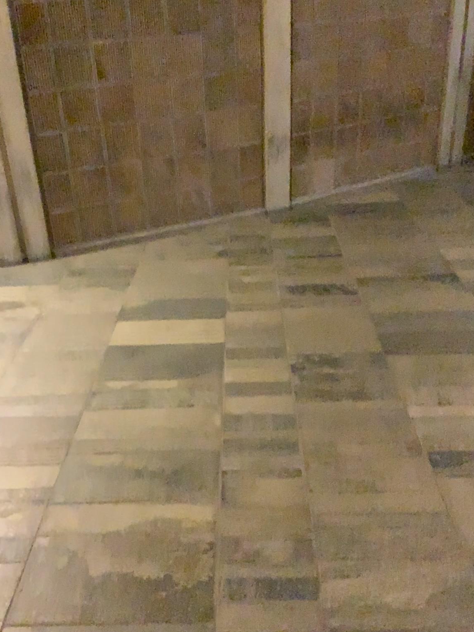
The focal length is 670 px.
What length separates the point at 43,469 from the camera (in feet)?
8.14

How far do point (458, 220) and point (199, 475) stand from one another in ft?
10.8

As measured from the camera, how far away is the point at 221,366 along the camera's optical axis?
10.3 ft

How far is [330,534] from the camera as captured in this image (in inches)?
84.1

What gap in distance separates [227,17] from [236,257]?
1.65m

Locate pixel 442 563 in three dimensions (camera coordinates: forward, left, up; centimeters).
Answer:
(201, -62, -75)

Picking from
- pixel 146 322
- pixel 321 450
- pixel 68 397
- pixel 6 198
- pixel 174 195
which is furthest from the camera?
pixel 174 195

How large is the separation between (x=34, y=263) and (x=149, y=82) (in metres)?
1.43

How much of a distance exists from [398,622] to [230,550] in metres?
0.54

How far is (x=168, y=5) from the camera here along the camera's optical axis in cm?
433

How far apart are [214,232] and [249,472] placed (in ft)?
8.99

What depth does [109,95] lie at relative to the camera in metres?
4.36

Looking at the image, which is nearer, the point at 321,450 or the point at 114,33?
the point at 321,450

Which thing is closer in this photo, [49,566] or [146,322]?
[49,566]

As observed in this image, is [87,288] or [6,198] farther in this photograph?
[6,198]

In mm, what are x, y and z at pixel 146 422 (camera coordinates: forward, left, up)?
(2741, 376, -443)

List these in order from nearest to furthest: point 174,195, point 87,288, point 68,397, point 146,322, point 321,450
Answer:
point 321,450, point 68,397, point 146,322, point 87,288, point 174,195

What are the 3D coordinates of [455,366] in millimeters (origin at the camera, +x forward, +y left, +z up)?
(3043, -987, -230)

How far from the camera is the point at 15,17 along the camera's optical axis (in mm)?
3939

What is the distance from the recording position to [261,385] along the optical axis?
298 centimetres

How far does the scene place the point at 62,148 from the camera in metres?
4.35

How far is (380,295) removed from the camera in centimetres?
380

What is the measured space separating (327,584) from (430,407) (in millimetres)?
1060
